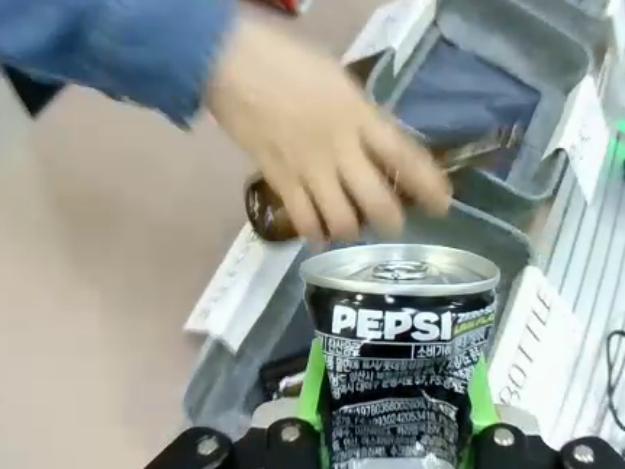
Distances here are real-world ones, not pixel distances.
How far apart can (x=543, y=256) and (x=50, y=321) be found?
650 mm

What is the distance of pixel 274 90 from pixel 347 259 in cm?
18.0

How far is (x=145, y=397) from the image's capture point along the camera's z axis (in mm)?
472

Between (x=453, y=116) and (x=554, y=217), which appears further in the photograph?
(x=554, y=217)

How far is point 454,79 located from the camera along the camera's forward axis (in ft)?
2.158

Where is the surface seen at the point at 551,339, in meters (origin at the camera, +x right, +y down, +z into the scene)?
(0.213, 0.093, 0.429)

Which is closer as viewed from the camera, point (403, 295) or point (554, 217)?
point (403, 295)

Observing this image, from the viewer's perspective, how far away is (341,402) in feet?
0.413

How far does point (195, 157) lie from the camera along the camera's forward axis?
0.583 m

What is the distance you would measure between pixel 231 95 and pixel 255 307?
0.213 meters

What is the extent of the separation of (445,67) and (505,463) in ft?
2.104

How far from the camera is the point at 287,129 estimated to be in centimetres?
29.7

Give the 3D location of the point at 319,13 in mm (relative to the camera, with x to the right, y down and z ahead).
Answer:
(6, -308, 693)

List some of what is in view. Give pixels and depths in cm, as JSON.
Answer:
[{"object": "dark can", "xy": [402, 330], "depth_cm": 11.9}]

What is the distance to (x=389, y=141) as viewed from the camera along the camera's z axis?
299 mm

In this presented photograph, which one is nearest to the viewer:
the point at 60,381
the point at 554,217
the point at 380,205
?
the point at 380,205

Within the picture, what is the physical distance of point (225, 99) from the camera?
11.80 inches

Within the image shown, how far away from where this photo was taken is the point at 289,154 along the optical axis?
0.300 metres
